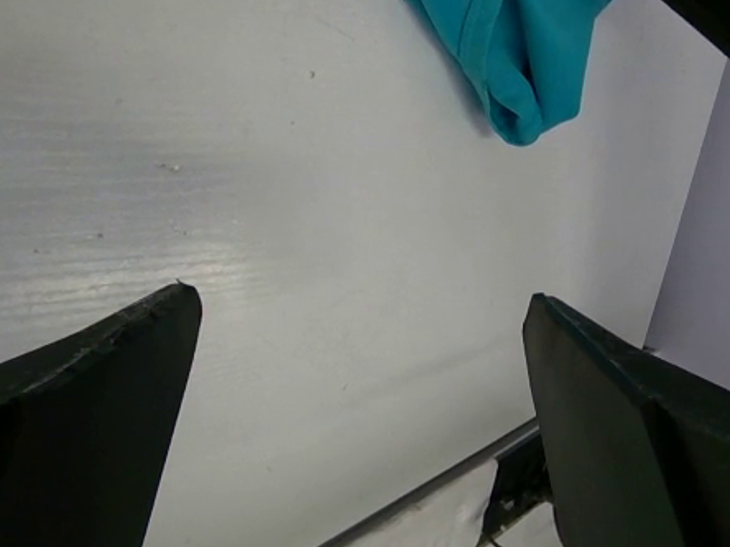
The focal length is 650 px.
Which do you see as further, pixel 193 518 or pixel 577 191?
pixel 577 191

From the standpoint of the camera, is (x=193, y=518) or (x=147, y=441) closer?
(x=147, y=441)

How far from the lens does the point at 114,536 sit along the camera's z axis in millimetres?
111

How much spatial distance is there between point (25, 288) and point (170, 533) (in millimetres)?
148

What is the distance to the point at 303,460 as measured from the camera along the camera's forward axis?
365mm

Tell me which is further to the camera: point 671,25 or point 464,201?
point 671,25

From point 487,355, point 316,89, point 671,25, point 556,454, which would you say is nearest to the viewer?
point 556,454

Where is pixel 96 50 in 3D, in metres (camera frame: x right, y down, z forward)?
(-0.088, -0.073, 0.209)

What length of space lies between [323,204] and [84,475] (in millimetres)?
220

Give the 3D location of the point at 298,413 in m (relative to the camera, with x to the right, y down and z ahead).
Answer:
(-0.035, 0.073, 0.348)

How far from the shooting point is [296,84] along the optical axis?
272 millimetres

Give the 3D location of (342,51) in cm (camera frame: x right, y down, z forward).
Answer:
(-1.0, -9.9, 28.4)

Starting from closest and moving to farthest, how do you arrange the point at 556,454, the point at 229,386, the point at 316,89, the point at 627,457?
1. the point at 627,457
2. the point at 556,454
3. the point at 316,89
4. the point at 229,386

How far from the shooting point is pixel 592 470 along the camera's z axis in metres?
0.10

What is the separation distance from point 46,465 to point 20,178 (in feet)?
0.48

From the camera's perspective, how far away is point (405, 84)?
1.052 feet

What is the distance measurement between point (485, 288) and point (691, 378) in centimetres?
36.0

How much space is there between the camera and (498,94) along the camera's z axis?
0.34 metres

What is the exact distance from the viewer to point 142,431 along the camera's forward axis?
0.399ft

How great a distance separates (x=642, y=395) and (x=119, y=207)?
0.650 feet

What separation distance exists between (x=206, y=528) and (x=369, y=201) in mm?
181

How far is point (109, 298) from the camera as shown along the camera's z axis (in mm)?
244

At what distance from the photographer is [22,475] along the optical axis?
82 millimetres
